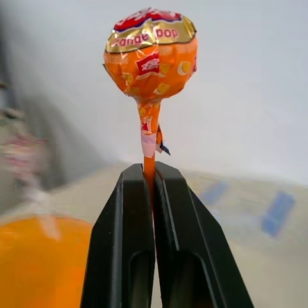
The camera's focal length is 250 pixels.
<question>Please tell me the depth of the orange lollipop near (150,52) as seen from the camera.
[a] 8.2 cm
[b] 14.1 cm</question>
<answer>a</answer>
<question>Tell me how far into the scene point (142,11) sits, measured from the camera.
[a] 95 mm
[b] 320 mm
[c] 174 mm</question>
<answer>a</answer>
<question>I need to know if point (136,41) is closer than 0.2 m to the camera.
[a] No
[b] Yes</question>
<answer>b</answer>
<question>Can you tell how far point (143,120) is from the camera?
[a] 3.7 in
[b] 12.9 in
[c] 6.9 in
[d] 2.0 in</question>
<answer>a</answer>
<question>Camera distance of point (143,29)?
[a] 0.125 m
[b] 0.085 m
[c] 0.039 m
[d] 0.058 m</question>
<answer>b</answer>
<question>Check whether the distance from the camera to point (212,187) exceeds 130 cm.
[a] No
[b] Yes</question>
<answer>a</answer>
